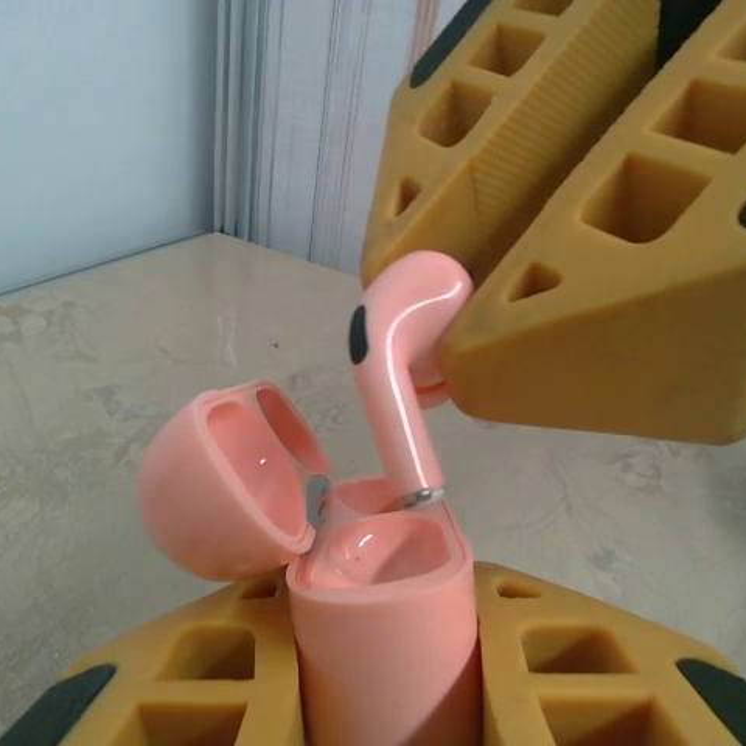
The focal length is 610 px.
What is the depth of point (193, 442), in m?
0.061
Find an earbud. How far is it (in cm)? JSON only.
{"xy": [407, 310], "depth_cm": 7.3}
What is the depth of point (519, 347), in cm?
6.9
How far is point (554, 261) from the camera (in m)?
0.069
